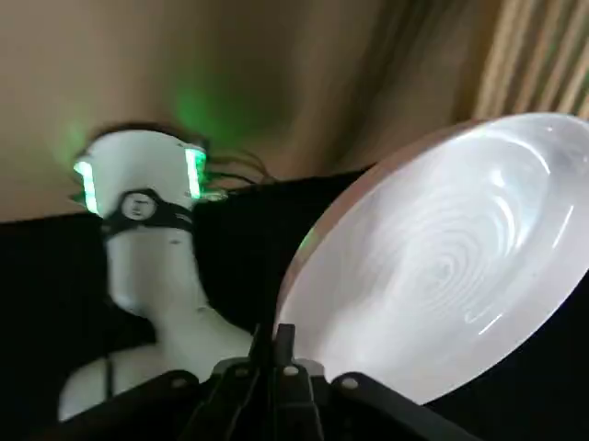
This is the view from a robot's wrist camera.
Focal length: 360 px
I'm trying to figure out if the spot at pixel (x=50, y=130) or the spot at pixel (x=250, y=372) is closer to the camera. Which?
Going with the spot at pixel (x=250, y=372).
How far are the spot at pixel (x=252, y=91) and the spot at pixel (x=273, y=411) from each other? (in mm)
Looks like 445 mm.
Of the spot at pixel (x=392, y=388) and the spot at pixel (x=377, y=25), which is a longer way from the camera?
The spot at pixel (x=377, y=25) is further.
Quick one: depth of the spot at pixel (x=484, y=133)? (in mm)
About 140 mm.
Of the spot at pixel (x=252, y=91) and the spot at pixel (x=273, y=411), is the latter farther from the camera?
No.
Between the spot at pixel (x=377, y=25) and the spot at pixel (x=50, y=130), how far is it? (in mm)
It comes to 425 mm.
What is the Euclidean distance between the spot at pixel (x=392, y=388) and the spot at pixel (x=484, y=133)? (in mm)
It's about 161 mm.
